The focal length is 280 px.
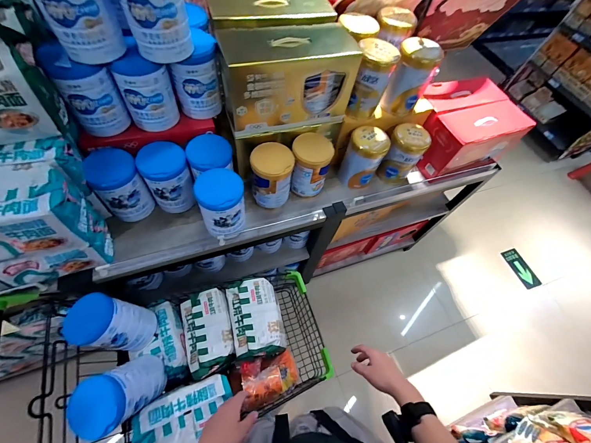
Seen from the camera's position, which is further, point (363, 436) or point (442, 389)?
point (442, 389)

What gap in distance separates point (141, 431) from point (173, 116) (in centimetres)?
81.8

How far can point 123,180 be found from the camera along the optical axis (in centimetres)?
73.2

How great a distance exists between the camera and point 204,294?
2.902ft

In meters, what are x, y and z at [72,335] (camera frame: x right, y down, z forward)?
(-0.569, 0.292, 0.706)

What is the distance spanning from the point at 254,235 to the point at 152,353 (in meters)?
0.458

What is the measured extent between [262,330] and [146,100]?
70.2 cm

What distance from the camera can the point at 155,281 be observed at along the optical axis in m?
1.046

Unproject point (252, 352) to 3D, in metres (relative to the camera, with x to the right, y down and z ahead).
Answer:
(-0.121, 0.370, 0.782)

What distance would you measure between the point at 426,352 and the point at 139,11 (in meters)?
1.840

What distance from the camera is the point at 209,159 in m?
0.799

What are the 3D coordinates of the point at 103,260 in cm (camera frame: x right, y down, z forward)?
(-52.4, 10.6, 75.5)

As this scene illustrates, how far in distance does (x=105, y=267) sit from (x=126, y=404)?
346mm

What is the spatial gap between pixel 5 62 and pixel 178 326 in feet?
2.440

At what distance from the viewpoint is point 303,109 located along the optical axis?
792 mm

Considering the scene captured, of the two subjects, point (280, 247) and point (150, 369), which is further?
point (280, 247)

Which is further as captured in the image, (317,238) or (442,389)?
(442,389)

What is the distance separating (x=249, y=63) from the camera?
647 mm

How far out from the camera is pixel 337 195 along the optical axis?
1.008 meters

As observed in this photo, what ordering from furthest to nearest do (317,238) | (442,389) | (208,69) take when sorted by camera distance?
(442,389) → (317,238) → (208,69)

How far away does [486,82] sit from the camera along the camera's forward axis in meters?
1.047

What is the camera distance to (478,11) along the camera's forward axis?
1046mm

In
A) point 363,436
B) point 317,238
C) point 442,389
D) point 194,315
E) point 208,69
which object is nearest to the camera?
point 363,436
